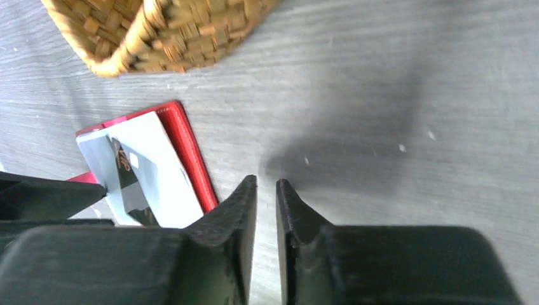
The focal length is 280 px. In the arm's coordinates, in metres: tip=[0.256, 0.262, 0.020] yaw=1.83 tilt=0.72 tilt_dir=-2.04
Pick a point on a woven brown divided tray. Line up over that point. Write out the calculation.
Woven brown divided tray: pixel (128, 35)
Where the gripper would land: (272, 178)
Offset right in the picture ≈ -0.008 m
Offset up in the picture ≈ 0.076 m
Picture right, in the arm's axes = (cos(yaw), sin(yaw)) = (cos(1.83), sin(1.83)) = (-0.256, 0.967)
Picture up, in the arm's axes = (-sin(yaw), cos(yaw)) = (-0.967, -0.256)
Move = offset right × picture right + offset up × picture up = -0.008 × (-0.256, 0.967) + 0.076 × (-0.967, -0.256) = (-0.071, -0.027) m
Goal = tip + move = (0.256, 0.262) + (-0.071, -0.027) = (0.185, 0.235) m
Distance to move = √((-0.071)² + (-0.027)²) = 0.076 m
Lined up already (within 0.02 m)? 0.076 ≥ 0.02, so no
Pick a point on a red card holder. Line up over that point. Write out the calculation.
Red card holder: pixel (171, 111)
Where the gripper would land: (272, 178)
Offset right in the picture ≈ -0.070 m
Offset up in the picture ≈ 0.030 m
Picture right, in the arm's axes = (cos(yaw), sin(yaw)) = (cos(1.83), sin(1.83)) = (-0.256, 0.967)
Picture up, in the arm's axes = (-sin(yaw), cos(yaw)) = (-0.967, -0.256)
Move = offset right × picture right + offset up × picture up = -0.070 × (-0.256, 0.967) + 0.030 × (-0.967, -0.256) = (-0.011, -0.075) m
Goal = tip + move = (0.256, 0.262) + (-0.011, -0.075) = (0.245, 0.187) m
Distance to move = √((-0.011)² + (-0.075)²) = 0.076 m
Lined up already (within 0.02 m)? 0.076 ≥ 0.02, so no
